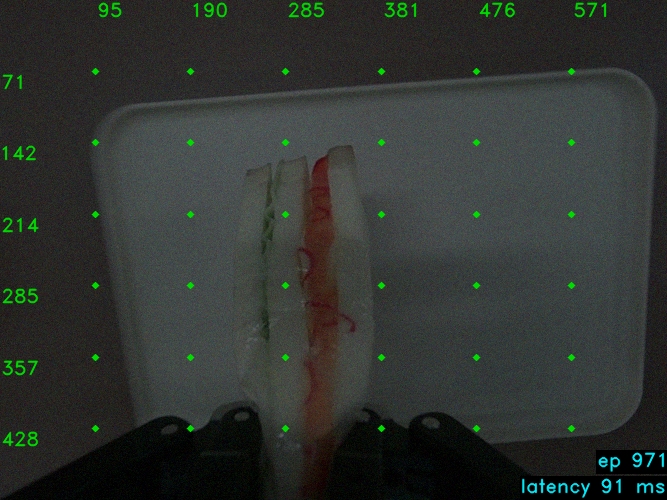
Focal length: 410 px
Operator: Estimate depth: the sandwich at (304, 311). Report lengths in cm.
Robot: 12.2
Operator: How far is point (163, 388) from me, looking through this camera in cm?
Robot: 29.8
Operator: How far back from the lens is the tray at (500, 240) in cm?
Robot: 28.4
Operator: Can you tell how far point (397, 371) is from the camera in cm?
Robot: 29.7
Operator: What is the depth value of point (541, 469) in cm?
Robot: 31.2
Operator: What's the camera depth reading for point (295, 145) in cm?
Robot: 27.4
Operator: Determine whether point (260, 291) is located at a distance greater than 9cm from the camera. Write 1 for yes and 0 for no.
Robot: 1
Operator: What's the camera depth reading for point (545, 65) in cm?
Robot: 26.8
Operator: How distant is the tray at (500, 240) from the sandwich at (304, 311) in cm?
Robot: 20.7
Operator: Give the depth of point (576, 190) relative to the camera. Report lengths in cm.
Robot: 28.0
